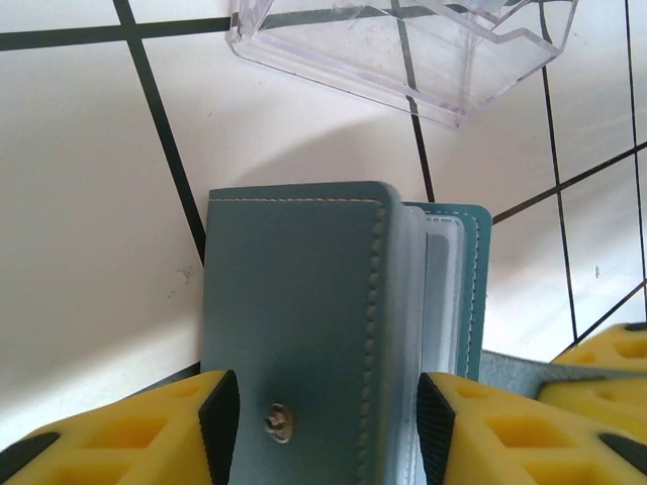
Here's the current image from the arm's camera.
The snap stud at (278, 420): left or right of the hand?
Hmm, left.
